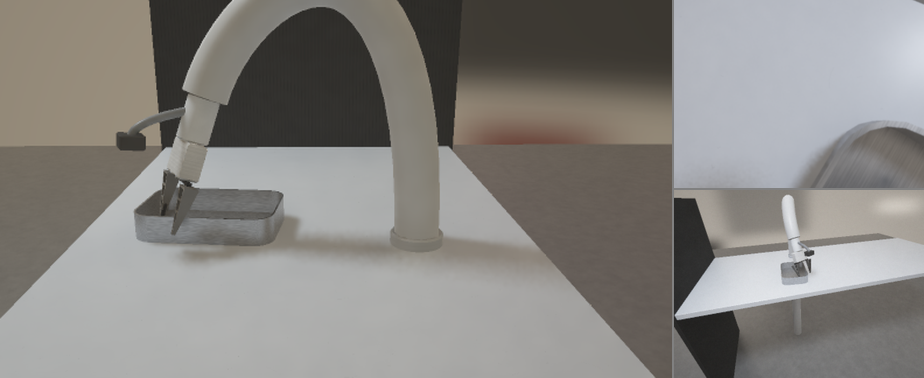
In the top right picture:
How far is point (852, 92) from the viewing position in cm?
15.9

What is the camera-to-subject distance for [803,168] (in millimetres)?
158

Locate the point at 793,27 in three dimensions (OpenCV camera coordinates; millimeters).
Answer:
(-4, -54, 175)

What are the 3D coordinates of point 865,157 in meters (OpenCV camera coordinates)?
(0.048, 0.046, 0.148)

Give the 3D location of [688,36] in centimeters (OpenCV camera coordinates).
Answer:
(-9.0, -4.8, 19.0)

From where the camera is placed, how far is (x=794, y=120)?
16.4 centimetres

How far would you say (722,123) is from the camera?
0.17 m

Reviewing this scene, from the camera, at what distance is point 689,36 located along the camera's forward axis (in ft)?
0.62

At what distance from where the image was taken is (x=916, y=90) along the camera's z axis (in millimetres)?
150

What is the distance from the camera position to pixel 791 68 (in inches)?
6.71

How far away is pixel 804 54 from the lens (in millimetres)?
170

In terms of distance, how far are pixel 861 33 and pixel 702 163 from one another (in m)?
0.16

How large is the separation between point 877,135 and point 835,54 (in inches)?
2.76

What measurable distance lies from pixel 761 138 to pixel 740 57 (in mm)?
67

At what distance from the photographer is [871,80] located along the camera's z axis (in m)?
0.16
